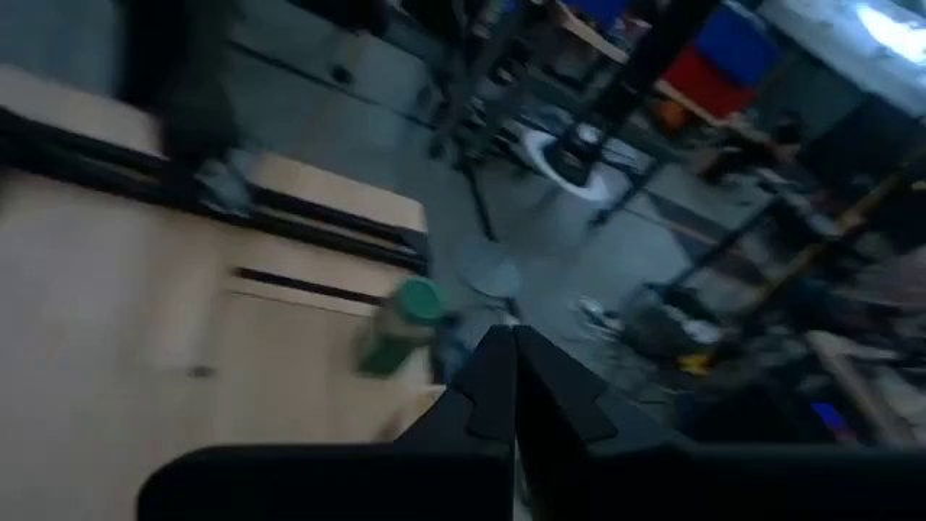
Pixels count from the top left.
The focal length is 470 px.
Is the green-lidded jar located at 410,316 more than 4 in in width?
Answer:
no
